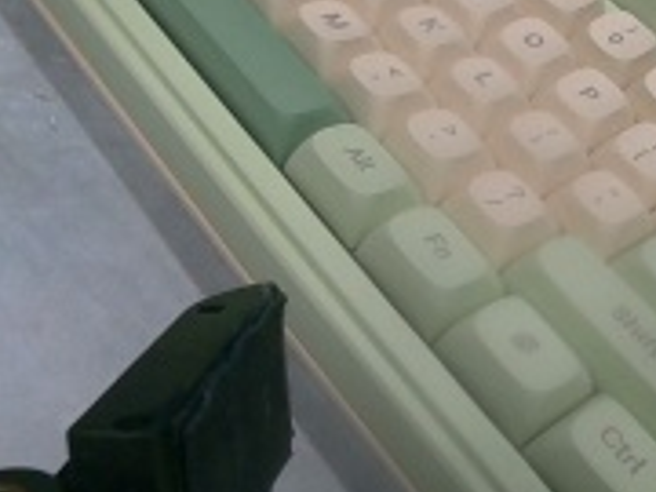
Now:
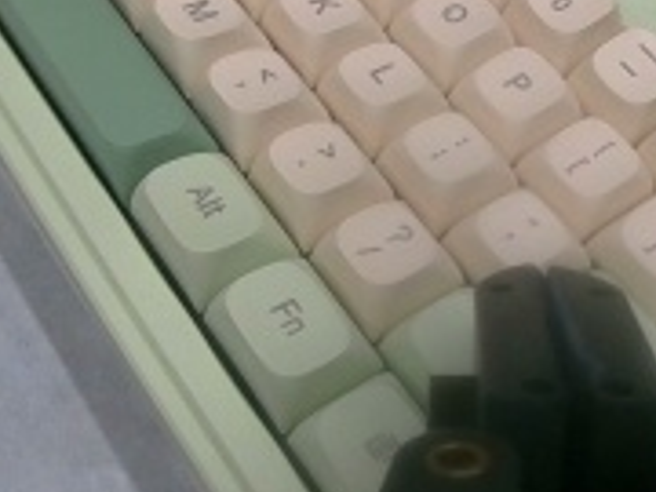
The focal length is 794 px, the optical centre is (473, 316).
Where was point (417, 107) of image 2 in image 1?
[512, 104]
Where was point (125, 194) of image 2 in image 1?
[283, 154]
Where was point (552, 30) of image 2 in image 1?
[610, 57]
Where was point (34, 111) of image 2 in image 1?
[197, 88]
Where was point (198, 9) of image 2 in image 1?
[333, 19]
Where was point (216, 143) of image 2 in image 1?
[351, 123]
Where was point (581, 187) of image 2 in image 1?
[646, 170]
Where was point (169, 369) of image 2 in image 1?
[333, 288]
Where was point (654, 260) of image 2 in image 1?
out of view
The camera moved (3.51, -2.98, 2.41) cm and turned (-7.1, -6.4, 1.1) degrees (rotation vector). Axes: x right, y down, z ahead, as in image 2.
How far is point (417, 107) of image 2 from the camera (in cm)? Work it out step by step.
Match in image 1: (512, 104)
Lens distortion: small
Corrected for the turn = (512, 104) rotated by (7.1, 6.4, -1.1) degrees = (600, -11)
Shift in x = 600 - 417 = 183 px
Pixels from centre = 600 - 473 = 127 px
Depth = (focal length · move right - pixels from centre · move ahead) / shift = (794 · 3.51 - 127 · 2.41) / 183 = (2786.94 - 306.07) / 183 = 2480.87 / 183 = 13.6 cm
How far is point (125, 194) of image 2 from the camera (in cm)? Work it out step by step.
Match in image 1: (283, 154)
Lens distortion: small
Corrected for the turn = (283, 154) rotated by (7.1, 6.4, -1.1) degrees = (366, 56)
Shift in x = 366 - 125 = 241 px
Pixels from centre = 366 - 473 = -107 px
Depth = (focal length · move right - pixels from centre · move ahead) / shift = (794 · 3.51 - (-107) · 2.41) / 241 = (2786.94 - (-257.87)) / 241 = 3044.81 / 241 = 12.6 cm
